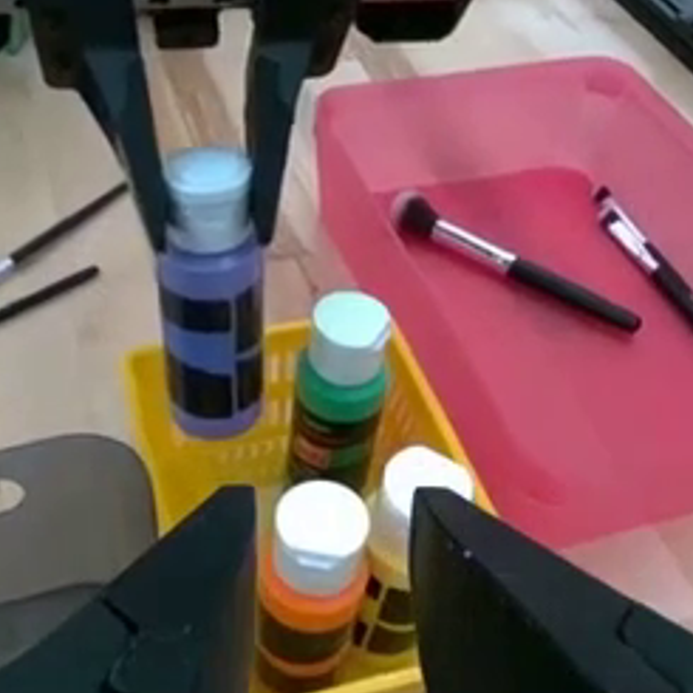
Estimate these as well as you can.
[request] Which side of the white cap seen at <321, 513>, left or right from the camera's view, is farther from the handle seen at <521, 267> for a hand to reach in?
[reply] Left
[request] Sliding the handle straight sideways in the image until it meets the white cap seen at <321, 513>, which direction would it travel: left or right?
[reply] Left
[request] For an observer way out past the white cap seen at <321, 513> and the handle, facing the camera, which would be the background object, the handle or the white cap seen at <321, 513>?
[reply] The white cap
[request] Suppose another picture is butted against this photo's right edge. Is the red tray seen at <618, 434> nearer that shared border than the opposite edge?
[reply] Yes
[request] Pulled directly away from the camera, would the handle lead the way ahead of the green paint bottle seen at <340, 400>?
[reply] Yes
